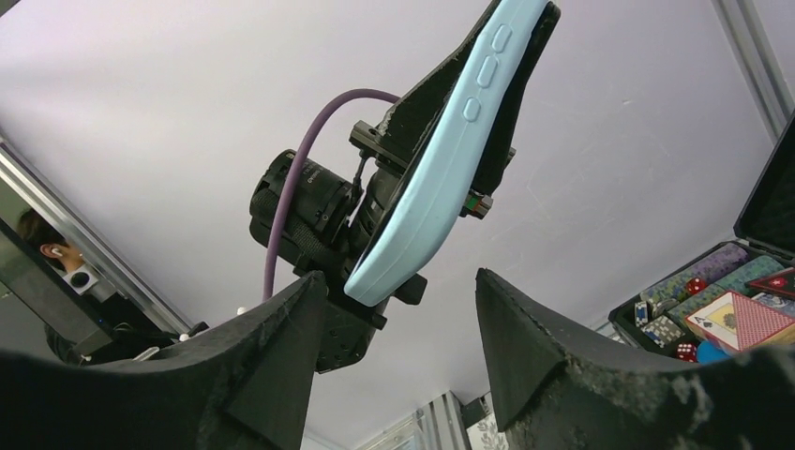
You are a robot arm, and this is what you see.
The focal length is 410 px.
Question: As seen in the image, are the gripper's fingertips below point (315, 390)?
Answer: no

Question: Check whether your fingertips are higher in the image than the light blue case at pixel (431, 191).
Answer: no

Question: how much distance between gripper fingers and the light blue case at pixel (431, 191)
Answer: roughly 0.06 m

